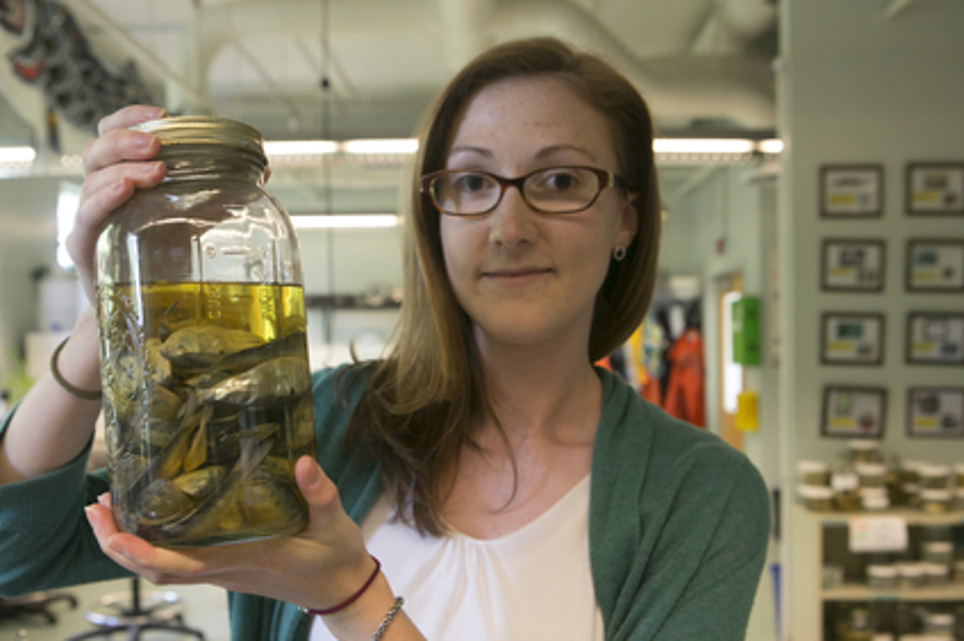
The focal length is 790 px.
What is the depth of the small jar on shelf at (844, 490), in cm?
360.2
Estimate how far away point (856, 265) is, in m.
3.777
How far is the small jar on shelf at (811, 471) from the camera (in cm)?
369.5
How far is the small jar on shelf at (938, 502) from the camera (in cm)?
354.1
